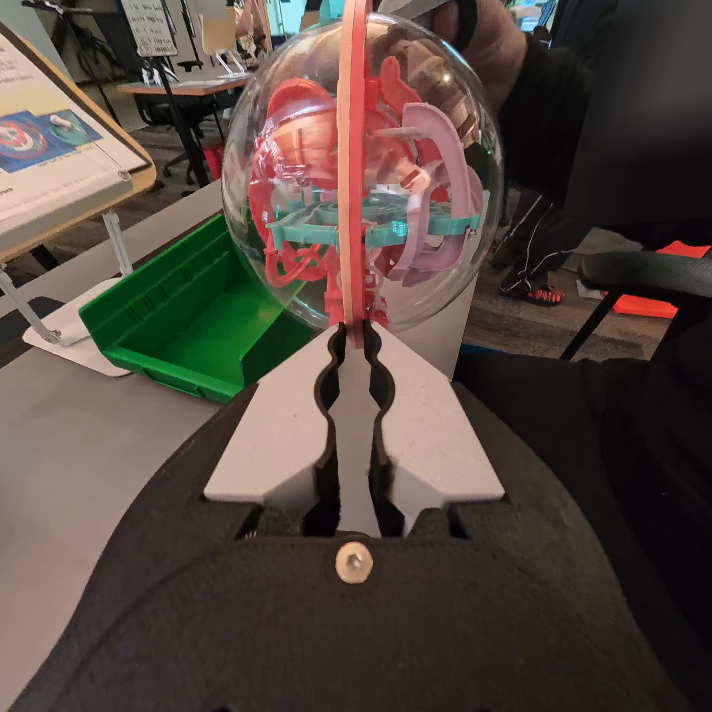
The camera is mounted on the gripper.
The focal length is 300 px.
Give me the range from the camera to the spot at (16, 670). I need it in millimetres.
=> 214
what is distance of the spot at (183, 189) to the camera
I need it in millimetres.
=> 2685
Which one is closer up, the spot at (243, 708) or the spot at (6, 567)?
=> spot at (243, 708)
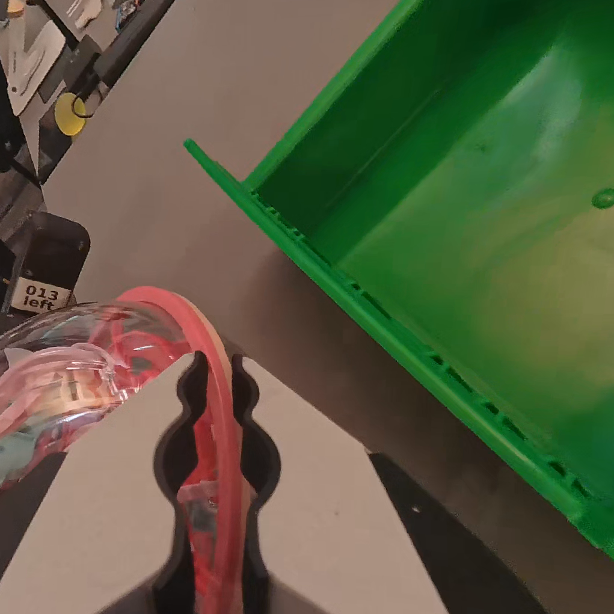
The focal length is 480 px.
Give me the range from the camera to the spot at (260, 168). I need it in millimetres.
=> 312
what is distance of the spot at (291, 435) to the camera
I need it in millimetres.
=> 97
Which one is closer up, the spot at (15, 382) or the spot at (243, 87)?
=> spot at (15, 382)
